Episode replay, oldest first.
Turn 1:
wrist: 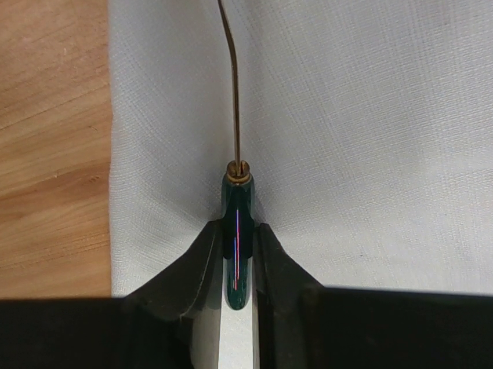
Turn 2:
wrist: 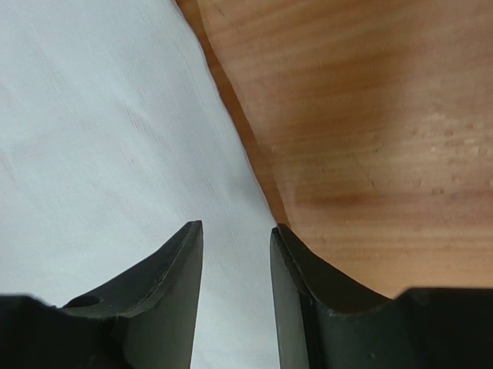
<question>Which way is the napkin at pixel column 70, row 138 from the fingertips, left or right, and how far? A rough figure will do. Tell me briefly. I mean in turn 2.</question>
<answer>Just about 3 inches to the left.</answer>
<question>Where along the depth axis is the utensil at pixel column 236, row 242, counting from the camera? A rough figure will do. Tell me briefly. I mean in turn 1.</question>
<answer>6 inches, roughly.</answer>
